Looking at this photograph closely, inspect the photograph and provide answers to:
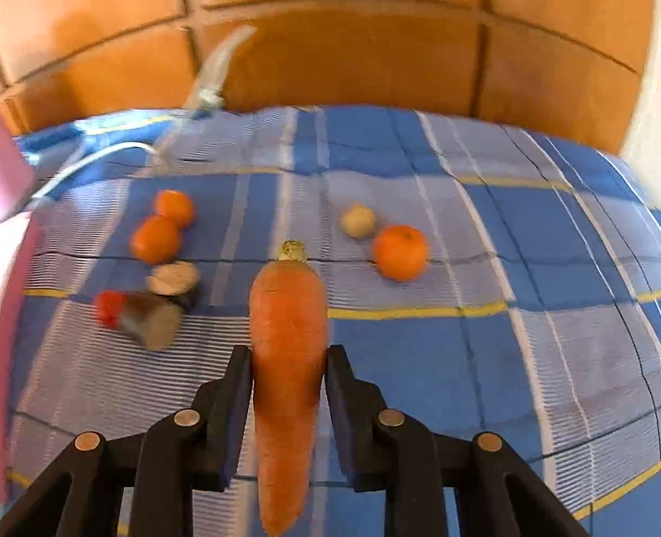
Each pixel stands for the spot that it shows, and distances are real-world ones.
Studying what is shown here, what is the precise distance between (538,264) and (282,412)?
247 millimetres

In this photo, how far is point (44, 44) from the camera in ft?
0.89

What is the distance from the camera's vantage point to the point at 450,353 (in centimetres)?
19.7

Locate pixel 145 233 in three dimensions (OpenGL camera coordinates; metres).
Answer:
(-0.143, 0.027, -0.228)

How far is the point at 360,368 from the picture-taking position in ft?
0.63

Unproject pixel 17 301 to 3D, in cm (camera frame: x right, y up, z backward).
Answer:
(-27.4, -3.1, -19.4)

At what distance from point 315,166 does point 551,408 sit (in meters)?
0.29

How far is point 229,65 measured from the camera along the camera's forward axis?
14.44 inches

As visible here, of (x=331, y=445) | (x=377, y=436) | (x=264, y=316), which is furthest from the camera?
(x=331, y=445)

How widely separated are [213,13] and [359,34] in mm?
190

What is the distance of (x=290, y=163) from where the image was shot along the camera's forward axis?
0.32 m

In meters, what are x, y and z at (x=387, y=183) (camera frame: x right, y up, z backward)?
(0.055, 0.081, -0.308)

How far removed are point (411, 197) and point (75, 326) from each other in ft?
1.00

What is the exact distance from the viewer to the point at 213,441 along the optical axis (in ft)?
0.23

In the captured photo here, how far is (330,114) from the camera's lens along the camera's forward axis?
1.270ft

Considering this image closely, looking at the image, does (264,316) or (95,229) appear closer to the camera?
(264,316)

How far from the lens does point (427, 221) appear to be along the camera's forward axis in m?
0.28

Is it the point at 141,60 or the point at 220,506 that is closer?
the point at 220,506

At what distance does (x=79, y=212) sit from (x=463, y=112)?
52.7 cm

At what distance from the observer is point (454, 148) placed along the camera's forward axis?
357 millimetres

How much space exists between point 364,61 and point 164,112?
0.952 feet

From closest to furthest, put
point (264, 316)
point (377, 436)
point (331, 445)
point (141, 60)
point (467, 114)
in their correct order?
point (377, 436)
point (264, 316)
point (331, 445)
point (141, 60)
point (467, 114)

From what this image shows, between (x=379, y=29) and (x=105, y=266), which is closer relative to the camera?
(x=105, y=266)
